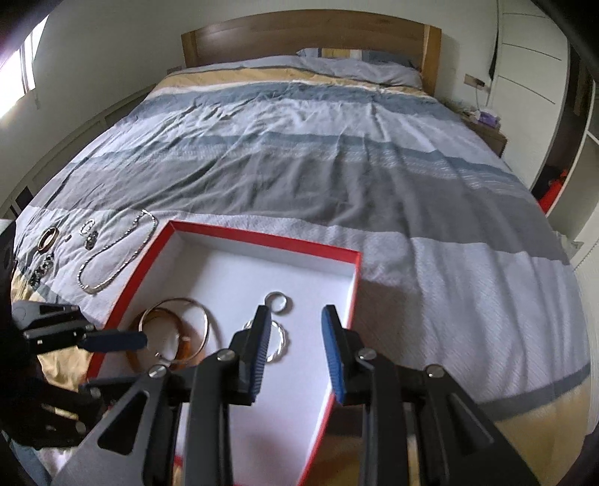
Quick one: depth of the point at (155, 296)? Reply in plain English.
That's 8.1 inches.

Which of these is closer to the viewer: the striped bedspread near (337, 156) or the point at (276, 340)? Reply in plain English.
Should be the point at (276, 340).

How far is the point at (204, 326) from where the picture was taken? Reply in plain English.
7.5 inches.

Now find how far the point at (487, 288) is from the striped bedspread near (337, 156). Reply in plain English.
Around 11.7 inches, point to point.

